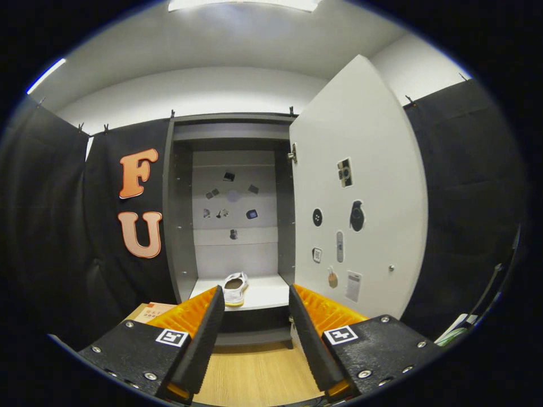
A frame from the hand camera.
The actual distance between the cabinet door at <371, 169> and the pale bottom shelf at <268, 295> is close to 515 millimetres.
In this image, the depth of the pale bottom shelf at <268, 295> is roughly 526 millimetres.
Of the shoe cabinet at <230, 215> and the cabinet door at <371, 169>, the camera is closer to the cabinet door.
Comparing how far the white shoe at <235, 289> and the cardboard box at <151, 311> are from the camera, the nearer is the white shoe.
